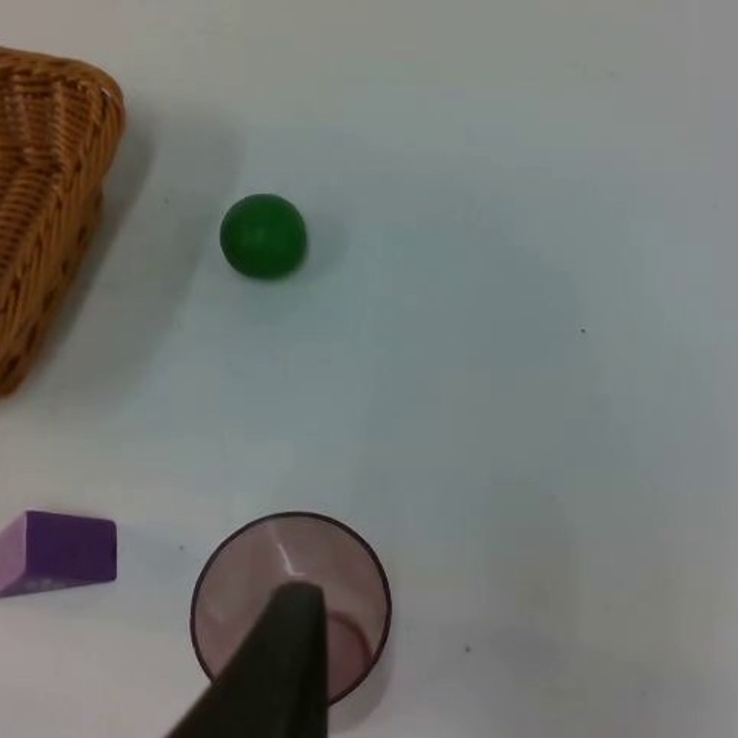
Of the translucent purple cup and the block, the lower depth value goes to the translucent purple cup.
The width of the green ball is 44 mm.
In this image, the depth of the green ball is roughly 471 mm.
